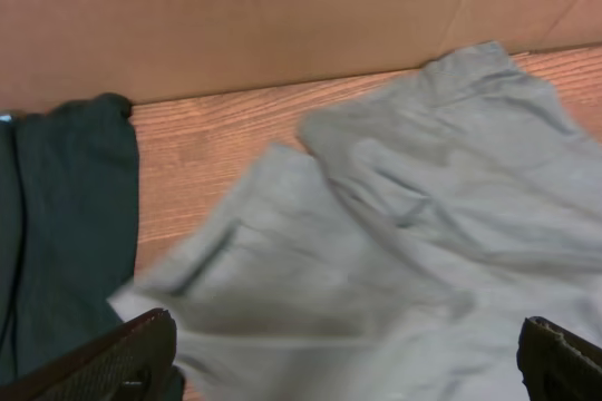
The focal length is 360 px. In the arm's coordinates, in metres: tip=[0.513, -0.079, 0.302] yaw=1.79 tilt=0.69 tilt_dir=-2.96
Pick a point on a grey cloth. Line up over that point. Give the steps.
Grey cloth: at (363, 272)
Going straight down, the gripper lands at: (337, 299)
Gap right in the picture ≈ 0.029 m
Gap up in the picture ≈ 0.029 m
Picture right, in the arm's axes = (cos(yaw), sin(yaw)) = (cos(1.79), sin(1.79)) = (-0.217, 0.976)
Picture up, in the arm's axes = (-sin(yaw), cos(yaw)) = (-0.976, -0.217)
Move = gap right · picture right + gap up · picture up = 0.029 · (-0.217, 0.976) + 0.029 · (-0.976, -0.217) = (-0.035, 0.022) m
Goal = tip + move = (0.513, -0.079) + (-0.035, 0.022) = (0.478, -0.057) m
Distance to move = √((-0.035)² + 0.022²) = 0.041 m
Already lined up (within 0.02 m)? 0.041 ≥ 0.02, so no
